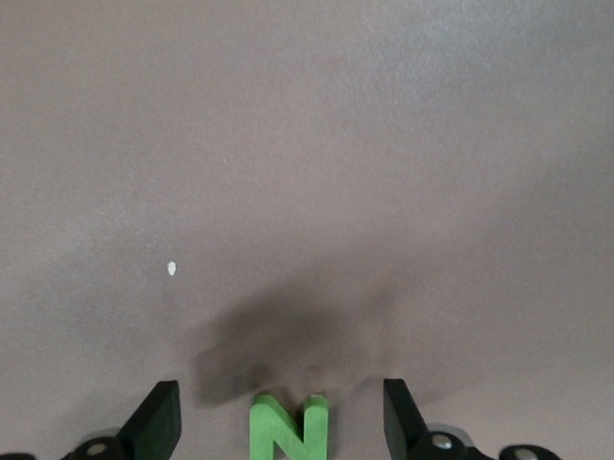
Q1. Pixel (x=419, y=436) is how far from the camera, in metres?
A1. about 0.112 m

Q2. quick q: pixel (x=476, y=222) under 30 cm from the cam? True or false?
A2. true

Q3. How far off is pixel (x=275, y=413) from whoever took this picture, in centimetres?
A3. about 15.3 cm

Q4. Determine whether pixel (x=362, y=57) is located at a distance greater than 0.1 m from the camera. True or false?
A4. true

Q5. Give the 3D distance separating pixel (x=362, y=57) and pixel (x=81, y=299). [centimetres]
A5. about 13.6 cm

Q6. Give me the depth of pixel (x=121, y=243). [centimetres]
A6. about 15.3 cm

